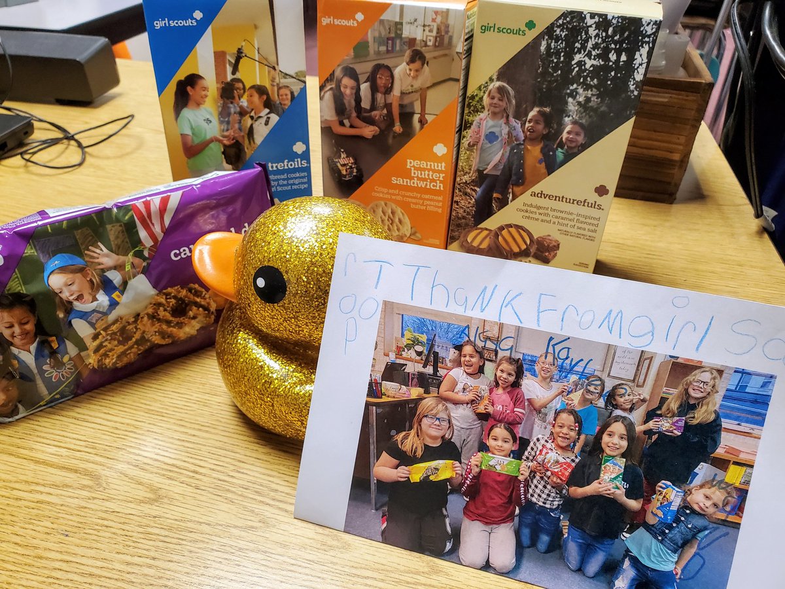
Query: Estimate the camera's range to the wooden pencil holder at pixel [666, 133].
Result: That's 25.4in.
